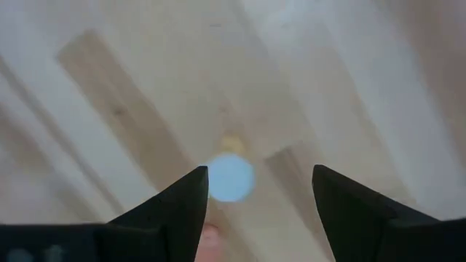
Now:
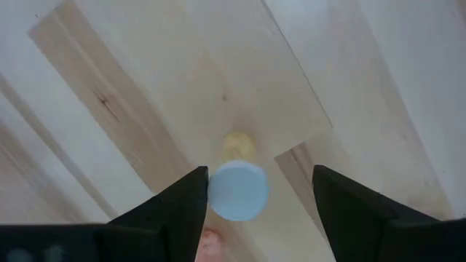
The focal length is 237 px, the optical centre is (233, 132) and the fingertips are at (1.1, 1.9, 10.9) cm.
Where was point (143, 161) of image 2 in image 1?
[150, 162]
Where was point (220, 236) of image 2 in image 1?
[219, 229]
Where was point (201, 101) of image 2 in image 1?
[201, 111]
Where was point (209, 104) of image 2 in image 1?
[208, 113]
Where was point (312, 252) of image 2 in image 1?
[298, 242]
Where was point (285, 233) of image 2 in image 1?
[274, 225]
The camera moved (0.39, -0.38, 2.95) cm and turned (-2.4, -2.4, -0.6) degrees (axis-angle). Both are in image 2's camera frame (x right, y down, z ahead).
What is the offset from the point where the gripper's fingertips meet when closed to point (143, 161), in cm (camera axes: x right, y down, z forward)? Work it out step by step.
In image 1: (150, 162)
Lens distortion: small
With the camera's turn undone = (150, 162) rotated by (2.4, 2.4, 0.6) degrees = (161, 151)
Shift in x = 161 - 143 = 18 px
Pixels from centre = 161 - 233 = -72 px
Depth = (focal length * move right - pixels from centre * move ahead) / shift = (237 * 0.39 - (-72) * 2.95) / 18 = (92.43 - (-212.4)) / 18 = 304.83 / 18 = 16.9 cm
Right of the camera = (x - centre x) * depth / focal length = (143 - 233) * 16.9 / 237 = -6.4 cm
Down from the camera = (y - centre y) * depth / focal length = (161 - 132) * 16.9 / 237 = 2.1 cm
From the fingertips = (right, down, depth) - fingertips = (-6.4, 2.1, 16.9) - (1.1, 1.9, 10.9) = (-7.5, 0.2, 6.0) cm
Between the fingers? no
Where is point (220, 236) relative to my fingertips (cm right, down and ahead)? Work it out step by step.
In image 1: (219, 229)
Lens distortion: small
With the camera's turn undone = (219, 229) rotated by (2.4, 2.4, 0.6) degrees = (228, 217)
Shift in y = 217 - 236 = -19 px
Pixels from centre = 217 - 132 = 85 px
Depth = (focal length * move down - pixels from centre * move ahead) / shift = (237 * (-0.38) - 85 * 2.95) / (-19) = (-90.06 - 250.75) / (-19) = -340.81 / (-19) = 17.9 cm
Right of the camera = (x - centre x) * depth / focal length = (220 - 233) * 17.9 / 237 = -1.0 cm
Down from the camera = (y - centre y) * depth / focal length = (236 - 132) * 17.9 / 237 = 7.9 cm
From the fingertips = (right, down, depth) - fingertips = (-1.0, 7.9, 17.9) - (1.1, 1.9, 10.9) = (-2.1, 6.0, 7.0) cm
Between the fingers? no
